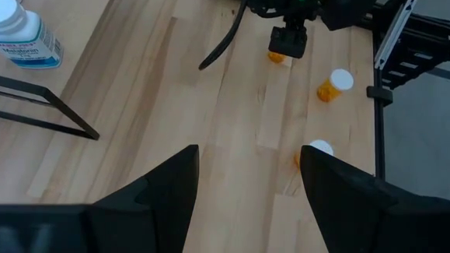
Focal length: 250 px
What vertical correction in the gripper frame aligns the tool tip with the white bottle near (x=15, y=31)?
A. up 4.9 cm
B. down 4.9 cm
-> A.
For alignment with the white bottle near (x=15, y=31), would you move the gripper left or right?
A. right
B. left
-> B.
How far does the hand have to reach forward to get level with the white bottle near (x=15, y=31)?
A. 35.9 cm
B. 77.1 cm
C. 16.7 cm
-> C.
